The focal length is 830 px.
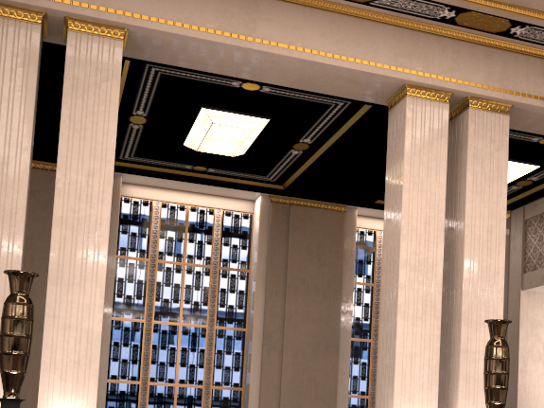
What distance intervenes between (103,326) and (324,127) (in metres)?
6.26

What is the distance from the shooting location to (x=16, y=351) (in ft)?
29.7

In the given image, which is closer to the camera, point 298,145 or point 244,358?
point 298,145

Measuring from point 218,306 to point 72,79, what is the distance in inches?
326

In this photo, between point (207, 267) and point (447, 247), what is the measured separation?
7244mm

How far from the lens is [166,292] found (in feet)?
60.5

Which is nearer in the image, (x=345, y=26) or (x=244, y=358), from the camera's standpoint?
(x=345, y=26)

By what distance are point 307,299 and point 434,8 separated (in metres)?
8.03

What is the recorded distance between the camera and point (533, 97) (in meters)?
13.0

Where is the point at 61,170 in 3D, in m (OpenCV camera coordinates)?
(-2.65, -0.39, 11.09)

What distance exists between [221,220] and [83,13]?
825 cm

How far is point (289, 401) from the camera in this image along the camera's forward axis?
17.9 meters

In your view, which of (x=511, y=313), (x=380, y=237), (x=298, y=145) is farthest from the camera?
(x=380, y=237)

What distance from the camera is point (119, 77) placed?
11576 mm

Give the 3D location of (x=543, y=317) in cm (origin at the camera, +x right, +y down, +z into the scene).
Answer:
(595, 243, 1780)

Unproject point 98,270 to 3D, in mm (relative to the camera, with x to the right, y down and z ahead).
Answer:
(-2209, 858, 10893)

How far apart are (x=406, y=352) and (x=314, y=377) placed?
22.1ft

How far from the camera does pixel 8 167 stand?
10931 mm

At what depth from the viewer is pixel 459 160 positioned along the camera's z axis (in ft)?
42.5

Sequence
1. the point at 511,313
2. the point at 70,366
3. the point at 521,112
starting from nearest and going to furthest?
1. the point at 70,366
2. the point at 521,112
3. the point at 511,313

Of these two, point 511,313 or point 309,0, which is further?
point 511,313

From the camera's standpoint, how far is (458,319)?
479 inches

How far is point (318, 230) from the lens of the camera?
62.3 feet
